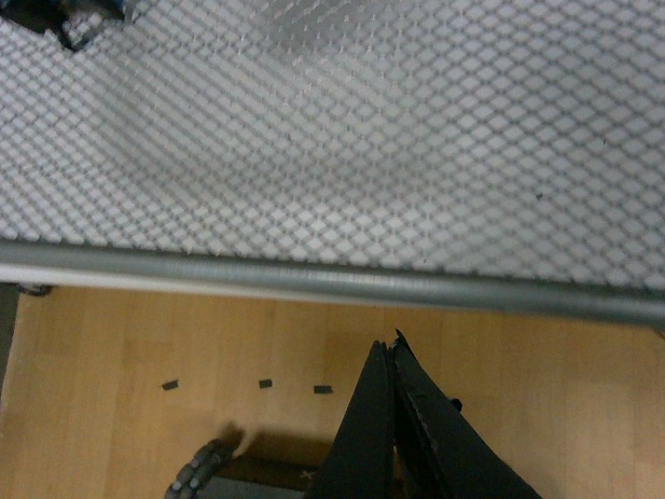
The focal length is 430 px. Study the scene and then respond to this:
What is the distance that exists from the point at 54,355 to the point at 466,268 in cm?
115.0

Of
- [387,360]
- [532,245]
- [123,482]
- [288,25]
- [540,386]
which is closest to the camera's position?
[387,360]

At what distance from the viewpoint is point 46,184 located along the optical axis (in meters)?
0.189

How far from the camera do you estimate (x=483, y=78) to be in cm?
16.6

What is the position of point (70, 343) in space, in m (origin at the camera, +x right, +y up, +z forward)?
(-0.625, -0.224, 1.017)

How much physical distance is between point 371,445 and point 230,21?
18.8 centimetres

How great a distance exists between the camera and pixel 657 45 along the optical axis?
6.07 inches

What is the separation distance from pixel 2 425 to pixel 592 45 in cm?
134.1

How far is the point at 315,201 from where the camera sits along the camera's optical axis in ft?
0.563

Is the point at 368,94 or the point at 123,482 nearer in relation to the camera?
the point at 368,94

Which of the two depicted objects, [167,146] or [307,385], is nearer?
[167,146]

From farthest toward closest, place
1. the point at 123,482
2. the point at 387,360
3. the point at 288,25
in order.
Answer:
the point at 123,482 → the point at 288,25 → the point at 387,360

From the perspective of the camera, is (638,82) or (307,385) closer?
(638,82)

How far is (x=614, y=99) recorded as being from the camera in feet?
0.508

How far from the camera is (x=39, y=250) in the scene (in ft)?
0.539

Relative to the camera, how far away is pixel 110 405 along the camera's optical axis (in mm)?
973

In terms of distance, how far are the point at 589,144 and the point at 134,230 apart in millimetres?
178

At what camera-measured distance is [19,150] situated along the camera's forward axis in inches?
7.75

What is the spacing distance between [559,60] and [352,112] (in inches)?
3.16

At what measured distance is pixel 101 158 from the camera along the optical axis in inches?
7.44

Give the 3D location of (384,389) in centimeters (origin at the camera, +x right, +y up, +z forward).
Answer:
(1.0, -2.7, 8.2)

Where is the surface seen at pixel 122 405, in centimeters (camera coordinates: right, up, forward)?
(-47.7, -35.5, 96.7)

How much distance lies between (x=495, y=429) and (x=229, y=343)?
56.7 centimetres
